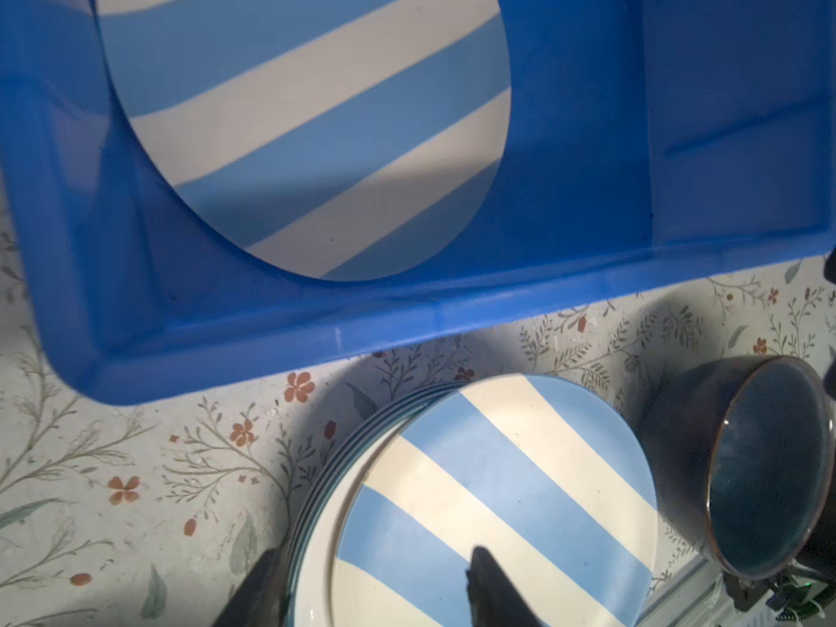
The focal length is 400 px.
How far up or down in the gripper frame must the TCP shift to be aligned with the striped plate at (319, 107)? Answer in m. No need to be exact. Leave out the unit. Use signs: + is up.
0.10
If the gripper were to line up with the striped plate at (319, 107), would it shift left or right?
left
How far must the end effector move forward until its tips are level with the striped plate at (319, 107)? Answer in m. No need to be exact. Leave out the unit.
0.16
